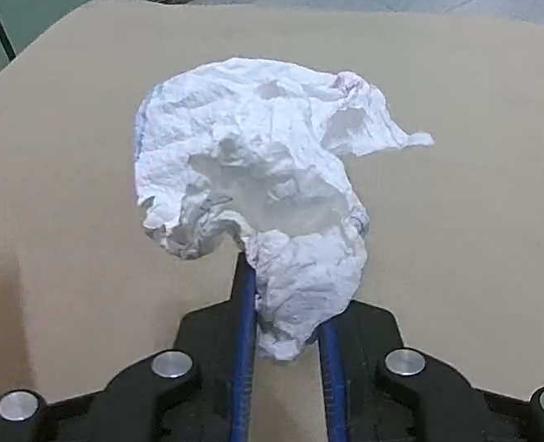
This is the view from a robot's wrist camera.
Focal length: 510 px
distance camera to the spot at [58, 4]: 137.2 centimetres
camera depth of the table at pixel [483, 202]: 26.3 centimetres
distance from the spot at [38, 239] to the spot at [0, 350]: 8.1 centimetres
shallower of the crumpled white paper wad at pixel [269, 169] and the spot at [377, 374]: The spot at [377, 374]
